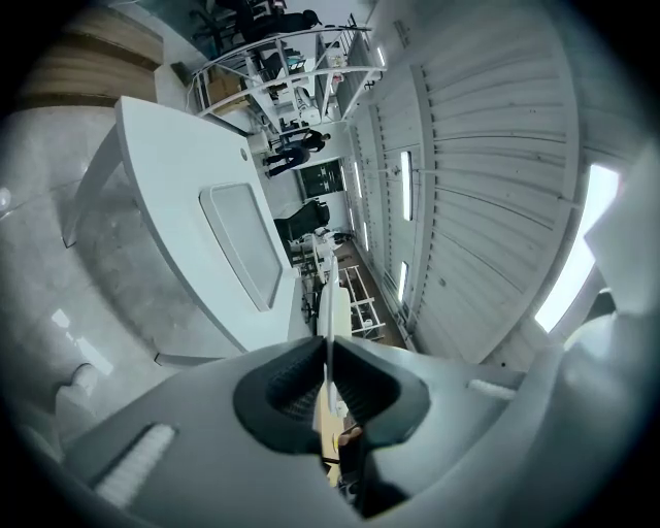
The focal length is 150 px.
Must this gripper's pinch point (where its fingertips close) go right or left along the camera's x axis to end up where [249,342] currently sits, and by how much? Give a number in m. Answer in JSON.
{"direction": "left", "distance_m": 0.171}

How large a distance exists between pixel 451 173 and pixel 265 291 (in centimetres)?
203.4

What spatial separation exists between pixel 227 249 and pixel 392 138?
3.108 metres

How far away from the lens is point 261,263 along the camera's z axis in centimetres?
39.4

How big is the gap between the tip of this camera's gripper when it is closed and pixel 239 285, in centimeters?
26.3

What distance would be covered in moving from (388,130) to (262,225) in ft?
10.068

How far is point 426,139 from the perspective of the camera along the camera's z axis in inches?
51.68

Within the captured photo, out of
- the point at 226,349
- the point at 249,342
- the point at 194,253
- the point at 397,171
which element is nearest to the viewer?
the point at 194,253

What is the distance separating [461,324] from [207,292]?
2439 mm

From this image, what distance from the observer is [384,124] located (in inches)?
85.73

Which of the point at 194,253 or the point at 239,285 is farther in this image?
the point at 239,285

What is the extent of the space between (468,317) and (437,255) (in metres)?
0.907

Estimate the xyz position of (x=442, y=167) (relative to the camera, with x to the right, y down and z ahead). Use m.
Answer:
(1.290, -1.098, 1.386)

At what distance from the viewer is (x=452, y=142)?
1.115 meters

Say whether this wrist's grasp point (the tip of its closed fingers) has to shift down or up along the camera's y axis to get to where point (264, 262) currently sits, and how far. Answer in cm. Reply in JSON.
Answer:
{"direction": "up", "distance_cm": 5.5}

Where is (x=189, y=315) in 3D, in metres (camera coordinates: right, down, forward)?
(-0.742, 0.274, 0.631)

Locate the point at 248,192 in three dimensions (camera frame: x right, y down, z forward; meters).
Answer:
(-0.226, -0.196, 0.379)

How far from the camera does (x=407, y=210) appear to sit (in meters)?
1.933

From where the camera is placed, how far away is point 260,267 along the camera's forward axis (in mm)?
386

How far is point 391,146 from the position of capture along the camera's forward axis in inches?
89.82

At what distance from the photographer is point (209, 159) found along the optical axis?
0.780ft

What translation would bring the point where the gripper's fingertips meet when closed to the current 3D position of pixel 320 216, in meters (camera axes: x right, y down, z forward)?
(-0.114, -0.553, 1.490)

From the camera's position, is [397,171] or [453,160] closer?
[453,160]

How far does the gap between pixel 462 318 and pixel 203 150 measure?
251.8 centimetres

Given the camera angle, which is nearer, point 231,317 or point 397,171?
point 231,317

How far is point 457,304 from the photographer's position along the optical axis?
1646mm

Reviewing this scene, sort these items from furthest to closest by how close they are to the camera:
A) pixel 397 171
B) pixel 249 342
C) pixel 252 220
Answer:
pixel 397 171 > pixel 252 220 > pixel 249 342
